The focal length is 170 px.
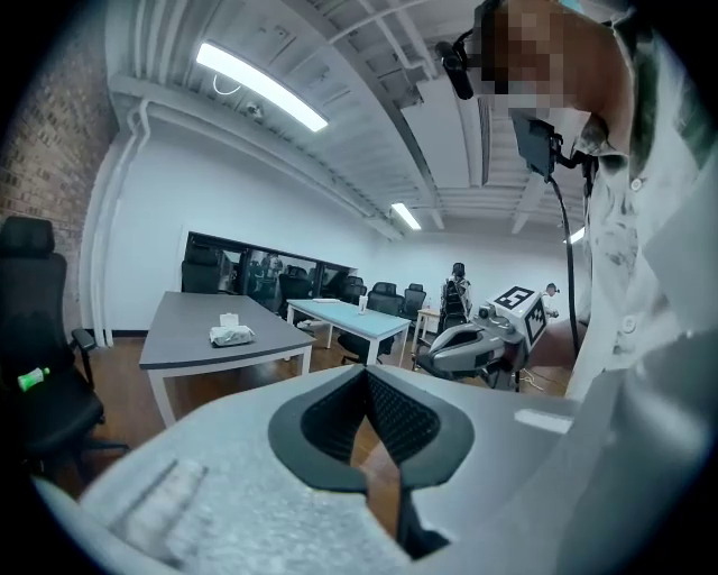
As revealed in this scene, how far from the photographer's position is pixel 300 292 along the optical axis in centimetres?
227.5

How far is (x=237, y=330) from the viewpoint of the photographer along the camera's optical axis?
629 mm

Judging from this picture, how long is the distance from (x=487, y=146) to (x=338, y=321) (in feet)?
7.341

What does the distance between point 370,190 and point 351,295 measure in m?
2.107

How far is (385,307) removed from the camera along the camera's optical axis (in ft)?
6.463

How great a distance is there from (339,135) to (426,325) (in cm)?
364.0

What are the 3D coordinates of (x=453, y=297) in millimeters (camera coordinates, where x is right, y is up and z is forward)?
(1206, -178, 2046)

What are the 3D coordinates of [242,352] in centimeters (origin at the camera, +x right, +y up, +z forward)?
(-48.2, -28.1, 58.4)

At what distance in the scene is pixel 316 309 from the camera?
166.0 cm

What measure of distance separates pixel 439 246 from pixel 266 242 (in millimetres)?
3574

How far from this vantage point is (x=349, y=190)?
8.631 ft

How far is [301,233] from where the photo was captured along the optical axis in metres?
2.822

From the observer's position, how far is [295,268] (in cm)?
221.7

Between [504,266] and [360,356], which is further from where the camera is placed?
[504,266]

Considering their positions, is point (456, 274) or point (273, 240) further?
point (273, 240)

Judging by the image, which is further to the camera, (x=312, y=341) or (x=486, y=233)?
(x=486, y=233)

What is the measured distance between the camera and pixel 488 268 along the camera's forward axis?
3128 millimetres
